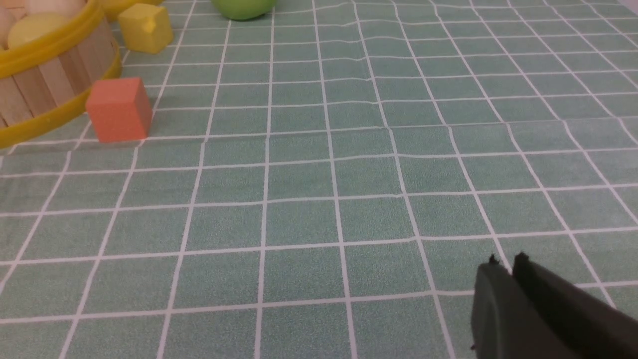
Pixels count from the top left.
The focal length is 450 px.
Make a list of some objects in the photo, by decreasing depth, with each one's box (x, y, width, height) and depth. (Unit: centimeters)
1. yellow cube: [118, 3, 55, 51], 43.8 cm
2. pale yellow ball: [7, 12, 62, 36], 35.2 cm
3. wooden basket: [0, 0, 122, 148], 34.6 cm
4. red cube: [86, 77, 67, 66], 33.4 cm

